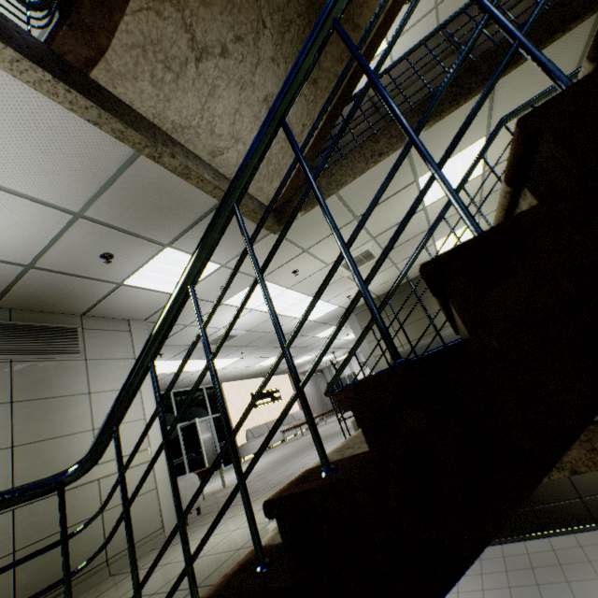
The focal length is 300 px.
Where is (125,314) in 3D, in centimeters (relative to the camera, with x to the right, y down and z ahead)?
(-286, 25, 493)

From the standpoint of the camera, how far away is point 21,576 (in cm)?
287

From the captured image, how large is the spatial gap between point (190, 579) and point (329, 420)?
16.7 meters

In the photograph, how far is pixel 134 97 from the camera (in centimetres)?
237

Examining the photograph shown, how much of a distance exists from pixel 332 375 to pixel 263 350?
42.2 ft

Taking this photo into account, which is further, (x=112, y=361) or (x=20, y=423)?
(x=112, y=361)

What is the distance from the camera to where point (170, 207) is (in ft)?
10.6

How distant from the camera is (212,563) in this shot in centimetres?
255

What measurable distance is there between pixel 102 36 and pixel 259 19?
1.37 meters

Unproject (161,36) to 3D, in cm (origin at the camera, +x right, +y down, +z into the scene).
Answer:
(-103, -195, 222)

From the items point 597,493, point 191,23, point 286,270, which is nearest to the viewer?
point 191,23

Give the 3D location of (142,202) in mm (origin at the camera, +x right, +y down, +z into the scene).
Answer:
(-1587, -980, 3031)

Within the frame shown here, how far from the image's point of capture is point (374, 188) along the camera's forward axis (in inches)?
166

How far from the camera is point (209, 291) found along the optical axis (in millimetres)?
5258

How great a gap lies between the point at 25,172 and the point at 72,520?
365cm

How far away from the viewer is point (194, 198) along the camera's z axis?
127 inches

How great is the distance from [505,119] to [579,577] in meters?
7.94

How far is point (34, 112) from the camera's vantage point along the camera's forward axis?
2.04 metres

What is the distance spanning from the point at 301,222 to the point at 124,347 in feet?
11.4

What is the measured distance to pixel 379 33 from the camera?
3.75 m

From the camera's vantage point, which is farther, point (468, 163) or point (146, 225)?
point (468, 163)

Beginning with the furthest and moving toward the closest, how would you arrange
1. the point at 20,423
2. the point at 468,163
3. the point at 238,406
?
1. the point at 238,406
2. the point at 468,163
3. the point at 20,423

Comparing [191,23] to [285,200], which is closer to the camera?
[191,23]
